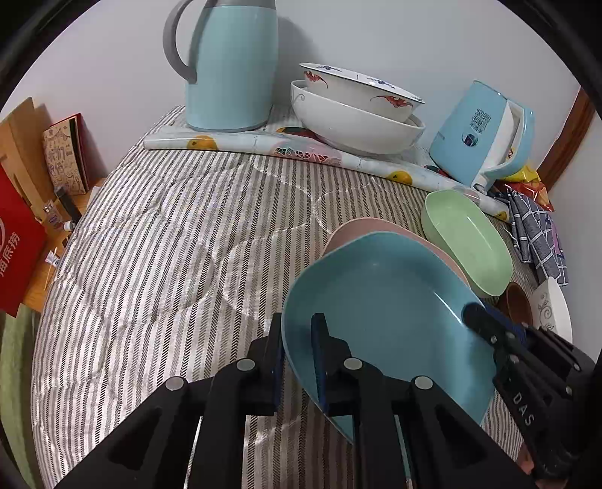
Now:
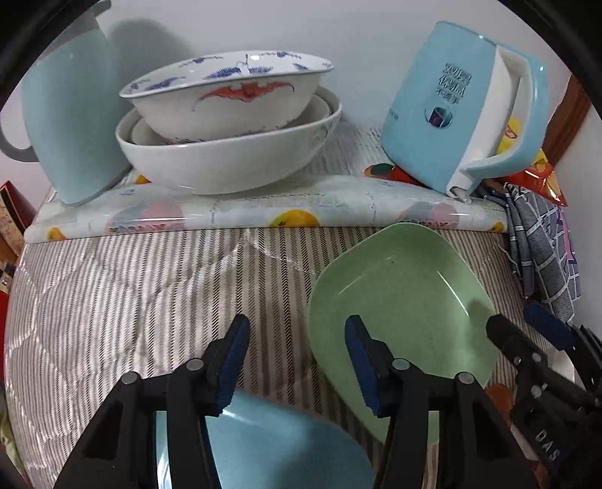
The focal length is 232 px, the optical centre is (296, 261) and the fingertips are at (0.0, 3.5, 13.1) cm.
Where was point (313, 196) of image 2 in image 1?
[408, 168]
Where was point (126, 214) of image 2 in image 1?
[294, 144]
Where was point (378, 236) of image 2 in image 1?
[444, 193]
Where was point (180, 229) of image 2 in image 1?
[333, 164]
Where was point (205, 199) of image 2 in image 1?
[346, 153]
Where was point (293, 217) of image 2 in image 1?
[401, 175]
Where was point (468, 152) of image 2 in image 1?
[485, 163]
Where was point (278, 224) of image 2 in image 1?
[392, 177]
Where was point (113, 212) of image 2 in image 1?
[280, 139]
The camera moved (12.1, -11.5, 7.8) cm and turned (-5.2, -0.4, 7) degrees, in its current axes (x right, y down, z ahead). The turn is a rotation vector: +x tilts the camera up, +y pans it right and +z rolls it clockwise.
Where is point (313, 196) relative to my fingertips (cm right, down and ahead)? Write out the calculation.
In image 1: (408, 168)
Lens distortion: too large to triangulate
Depth by eye ≈ 17.3 cm
Right of the camera = (x - centre x) × depth / focal length = (313 - 296) × 17.3 / 232 = 1.3 cm
Down from the camera = (y - centre y) × depth / focal length = (196 - 261) × 17.3 / 232 = -4.8 cm
Offset = (right, down, depth) - fingertips = (1.3, -4.8, 17.3) - (0.0, 3.5, 13.1) = (1.3, -8.3, 4.2) cm
Between the fingers? no
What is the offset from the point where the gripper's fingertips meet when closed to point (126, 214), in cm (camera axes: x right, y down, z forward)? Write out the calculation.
In image 1: (294, 144)
Lens distortion: too large to triangulate
Depth by eye ≈ 15.0 cm
Right of the camera ≈ -14.0 cm
Down from the camera ≈ -3.8 cm
Offset = (right, down, depth) - fingertips = (-14.0, -3.8, 15.0) - (0.0, 3.5, 13.1) = (-14.0, -7.3, 1.9) cm
Between the fingers? no
